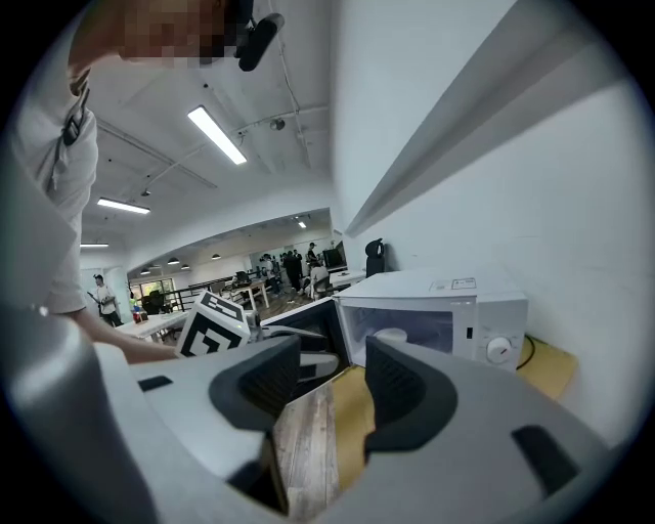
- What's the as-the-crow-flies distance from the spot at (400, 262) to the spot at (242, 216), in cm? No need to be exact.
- The distance is about 351cm.
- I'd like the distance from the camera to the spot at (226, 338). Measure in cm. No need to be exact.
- Around 12cm.
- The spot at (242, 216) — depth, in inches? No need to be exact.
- I'd say 128in.
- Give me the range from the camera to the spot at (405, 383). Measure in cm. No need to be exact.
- 6cm or so.
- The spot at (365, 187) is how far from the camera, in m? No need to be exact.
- About 1.19m from the camera.
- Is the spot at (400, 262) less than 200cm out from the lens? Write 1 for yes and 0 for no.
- 1
